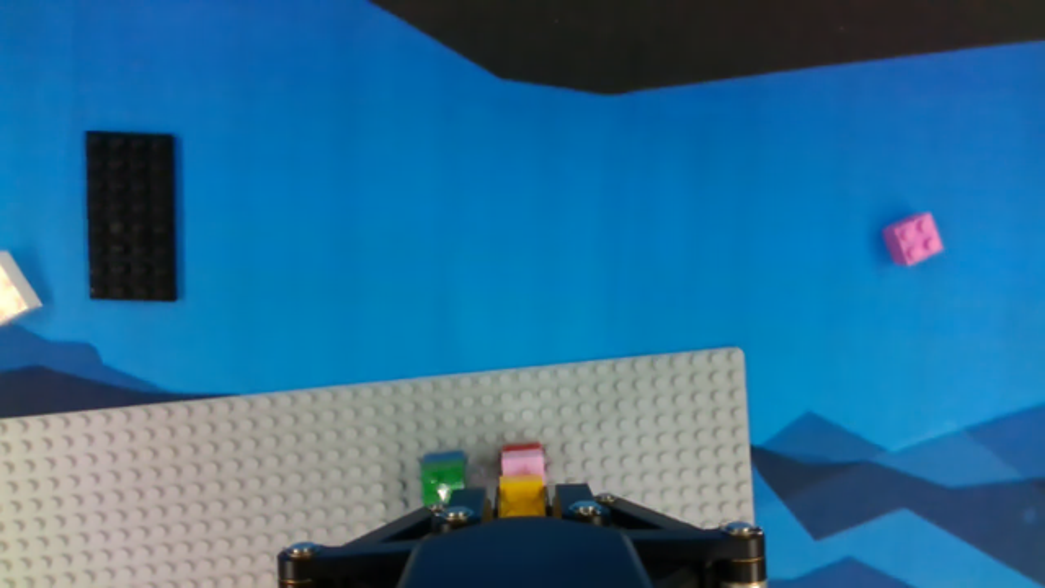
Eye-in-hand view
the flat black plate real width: 0.033 m
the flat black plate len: 0.063 m
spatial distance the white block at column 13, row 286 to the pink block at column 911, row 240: 0.349 m
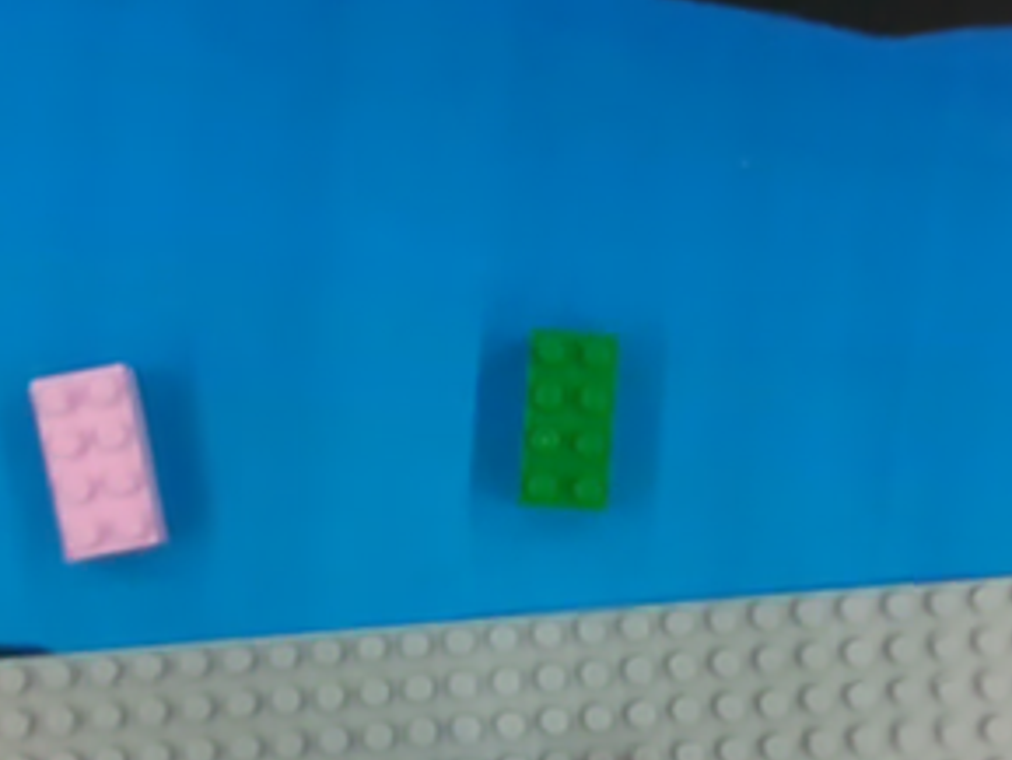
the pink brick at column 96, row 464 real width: 0.019 m
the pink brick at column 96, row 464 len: 0.032 m
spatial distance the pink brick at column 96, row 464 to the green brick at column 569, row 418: 0.083 m
